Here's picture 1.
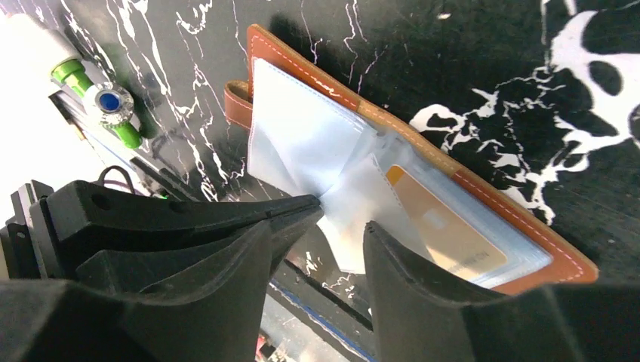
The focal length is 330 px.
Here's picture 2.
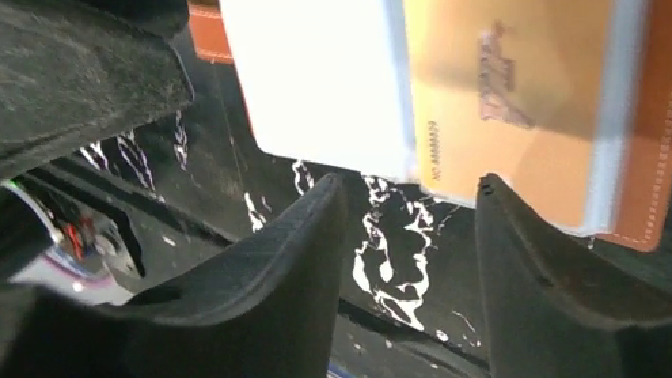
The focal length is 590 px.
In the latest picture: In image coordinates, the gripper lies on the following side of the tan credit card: left.
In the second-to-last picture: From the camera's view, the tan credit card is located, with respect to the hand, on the right.
